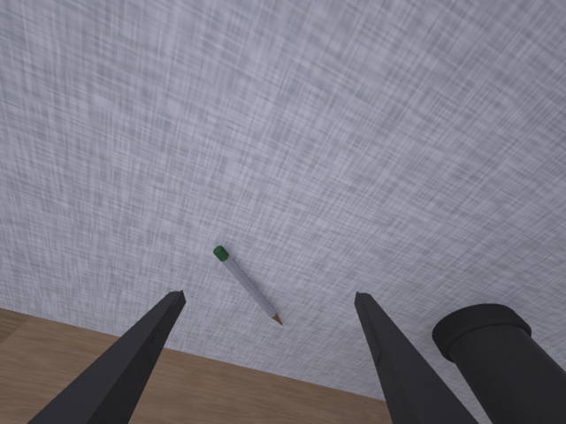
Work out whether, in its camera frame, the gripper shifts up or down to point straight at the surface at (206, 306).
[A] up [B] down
B
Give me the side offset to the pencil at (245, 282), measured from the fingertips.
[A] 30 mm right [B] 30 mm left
B
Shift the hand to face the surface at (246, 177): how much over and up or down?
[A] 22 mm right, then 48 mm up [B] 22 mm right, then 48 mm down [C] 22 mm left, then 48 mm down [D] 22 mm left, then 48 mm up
D
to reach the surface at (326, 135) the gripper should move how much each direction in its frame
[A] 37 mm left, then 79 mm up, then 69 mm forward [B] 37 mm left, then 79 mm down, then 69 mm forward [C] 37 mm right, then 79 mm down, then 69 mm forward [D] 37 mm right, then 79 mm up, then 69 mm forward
D
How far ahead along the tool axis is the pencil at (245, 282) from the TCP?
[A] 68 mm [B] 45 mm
A
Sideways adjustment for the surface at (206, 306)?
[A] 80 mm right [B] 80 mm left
B
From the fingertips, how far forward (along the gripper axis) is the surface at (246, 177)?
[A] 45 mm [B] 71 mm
B
